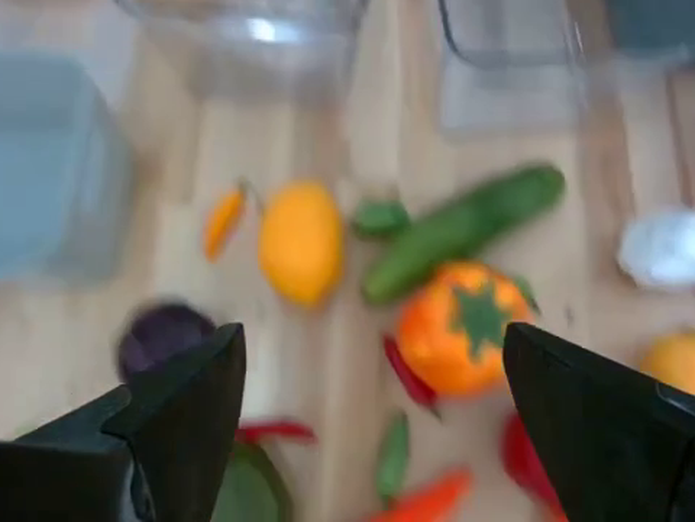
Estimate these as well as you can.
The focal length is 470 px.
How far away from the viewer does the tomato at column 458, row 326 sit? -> 266mm
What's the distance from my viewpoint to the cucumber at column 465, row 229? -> 310mm
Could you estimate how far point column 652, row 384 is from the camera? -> 75mm
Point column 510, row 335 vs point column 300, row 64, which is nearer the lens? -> Point column 510, row 335
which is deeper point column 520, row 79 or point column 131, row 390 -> Point column 520, row 79
